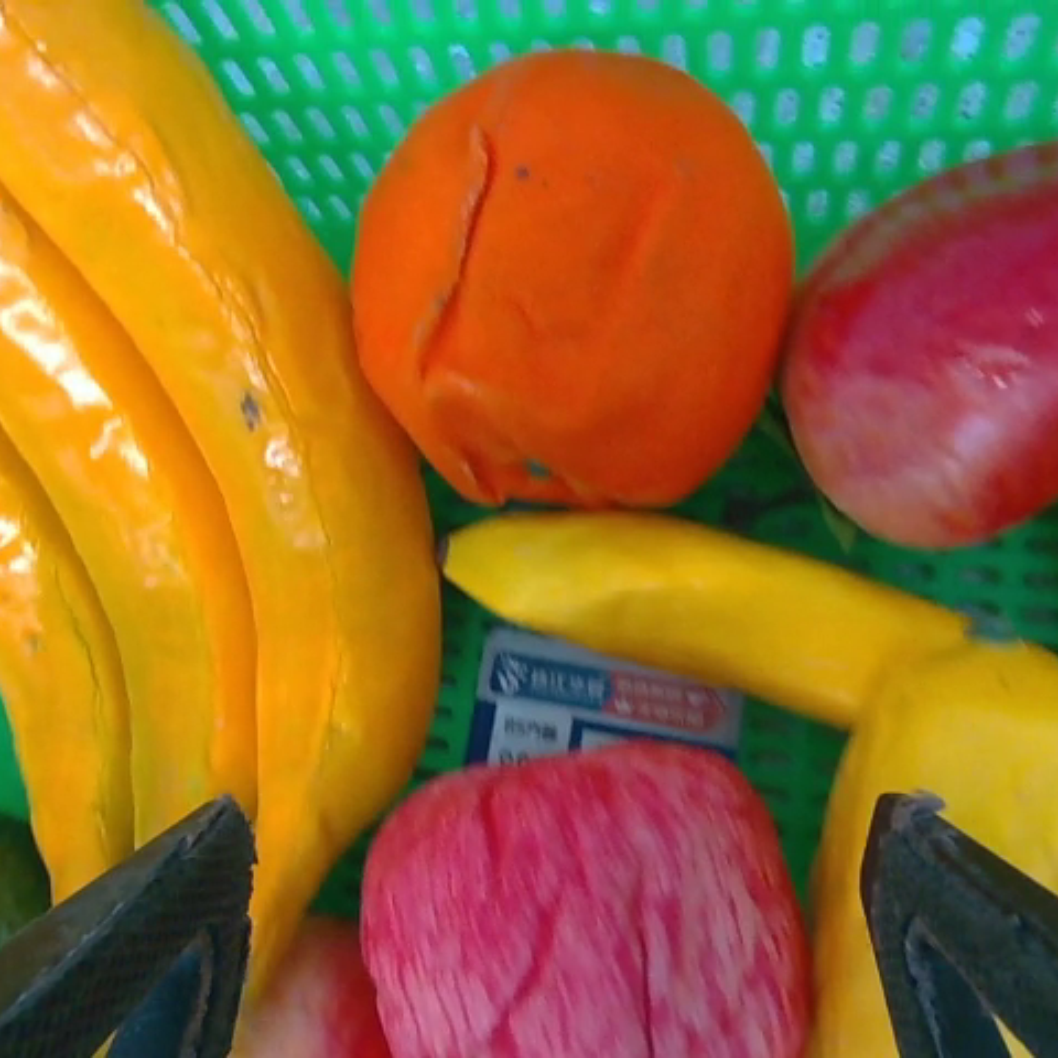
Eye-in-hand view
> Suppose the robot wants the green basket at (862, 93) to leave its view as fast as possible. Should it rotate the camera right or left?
left
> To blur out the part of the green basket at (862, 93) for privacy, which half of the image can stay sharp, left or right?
left
